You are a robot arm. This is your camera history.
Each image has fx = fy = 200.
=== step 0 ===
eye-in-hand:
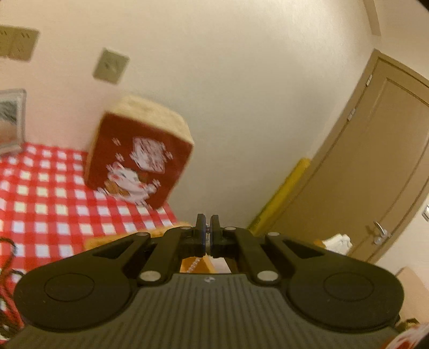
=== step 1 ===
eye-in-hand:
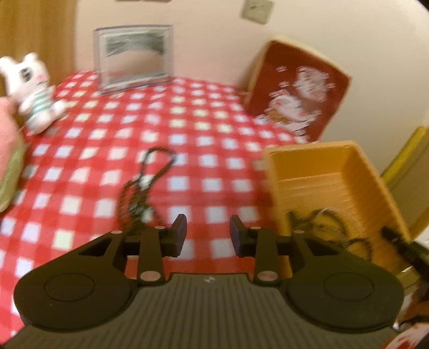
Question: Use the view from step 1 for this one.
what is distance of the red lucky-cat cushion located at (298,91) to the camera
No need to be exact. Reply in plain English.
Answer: Looking through the camera, the red lucky-cat cushion located at (298,91) is about 44cm away.

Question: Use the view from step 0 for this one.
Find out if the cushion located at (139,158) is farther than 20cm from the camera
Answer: Yep

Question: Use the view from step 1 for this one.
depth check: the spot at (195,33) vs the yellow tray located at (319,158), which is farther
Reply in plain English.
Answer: Between the spot at (195,33) and the yellow tray located at (319,158), the object deeper in the scene is the spot at (195,33).

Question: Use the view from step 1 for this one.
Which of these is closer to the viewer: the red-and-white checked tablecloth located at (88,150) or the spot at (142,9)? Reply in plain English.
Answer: Of the red-and-white checked tablecloth located at (88,150) and the spot at (142,9), the shallower in depth is the red-and-white checked tablecloth located at (88,150).

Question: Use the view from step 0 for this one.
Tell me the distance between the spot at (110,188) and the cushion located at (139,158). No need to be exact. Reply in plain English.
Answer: The distance of the spot at (110,188) from the cushion located at (139,158) is about 11cm.

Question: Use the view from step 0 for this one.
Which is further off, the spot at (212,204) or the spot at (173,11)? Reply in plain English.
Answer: From the camera's viewpoint, the farther of the spot at (212,204) and the spot at (173,11) is the spot at (212,204).

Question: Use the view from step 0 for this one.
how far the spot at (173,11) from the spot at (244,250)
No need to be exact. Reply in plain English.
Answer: The Euclidean distance from the spot at (173,11) to the spot at (244,250) measures 62cm.

